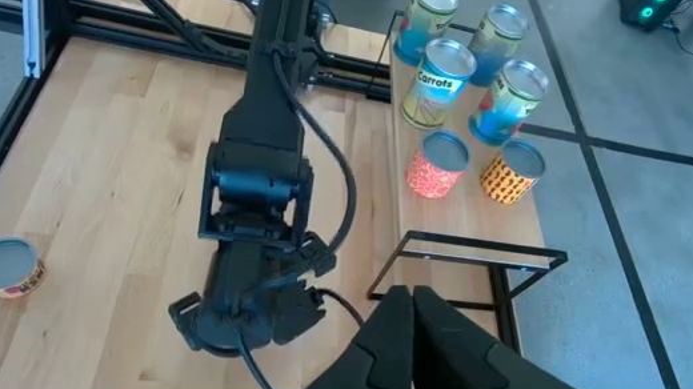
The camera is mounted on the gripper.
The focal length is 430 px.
Query: What should the robot do to move the blue can at (412, 37) to where the yellow patterned can at (513, 172) is? Give the distances along the camera's left/right, up/down and forward/back.
1) 11.2cm to the left, 21.6cm down and 10.7cm back
2) 11.2cm to the right, 21.6cm up and 10.7cm back
3) 11.2cm to the right, 21.6cm down and 10.7cm back
4) 11.2cm to the left, 21.6cm up and 10.7cm back
Result: 3
Query: width of the yellow patterned can at (513, 172) more than 12cm?
1) Yes
2) No
Result: 2
